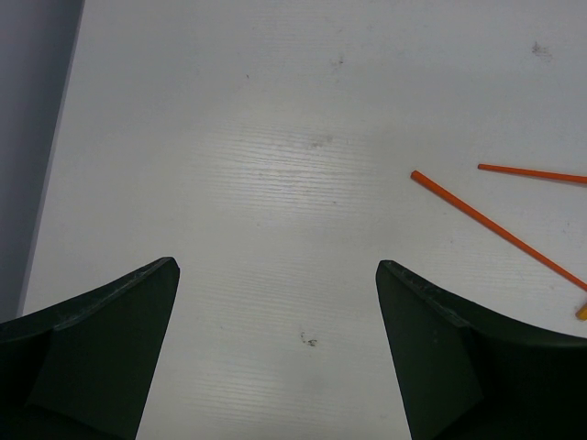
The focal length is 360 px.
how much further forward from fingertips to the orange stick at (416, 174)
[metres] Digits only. 0.168
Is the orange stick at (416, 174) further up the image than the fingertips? yes
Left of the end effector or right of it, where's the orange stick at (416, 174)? right
